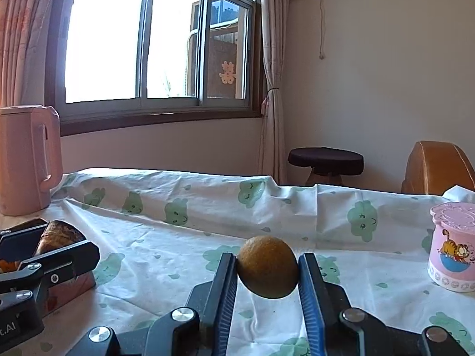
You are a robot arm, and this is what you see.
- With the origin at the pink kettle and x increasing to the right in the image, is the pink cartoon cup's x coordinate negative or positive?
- Positive.
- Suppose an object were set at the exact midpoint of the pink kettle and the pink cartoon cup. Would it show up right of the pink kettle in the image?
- Yes.
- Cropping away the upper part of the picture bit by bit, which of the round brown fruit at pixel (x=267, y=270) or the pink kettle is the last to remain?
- The round brown fruit.
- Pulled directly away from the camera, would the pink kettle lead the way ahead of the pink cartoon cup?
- Yes.
